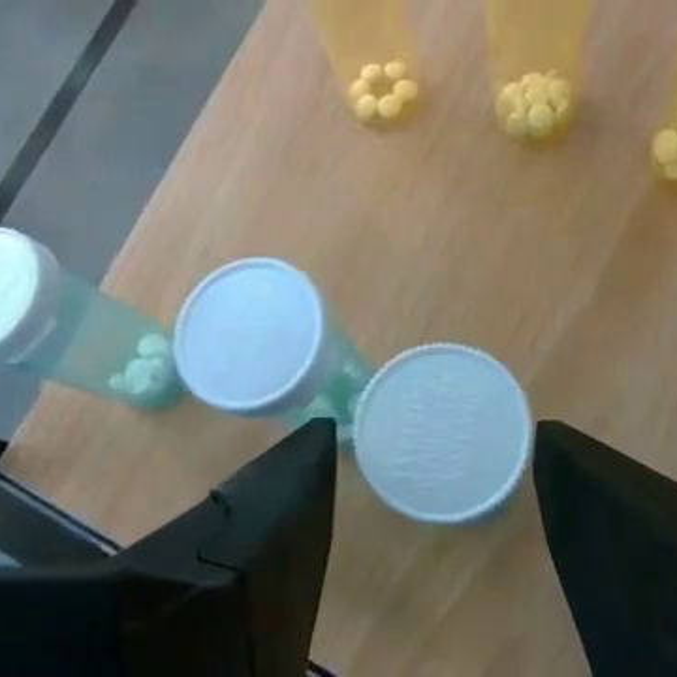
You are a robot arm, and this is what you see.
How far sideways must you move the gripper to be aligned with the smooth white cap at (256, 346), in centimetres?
3 centimetres to the left
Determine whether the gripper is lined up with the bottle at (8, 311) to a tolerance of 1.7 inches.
no
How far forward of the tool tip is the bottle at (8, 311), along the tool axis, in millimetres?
around 9 millimetres
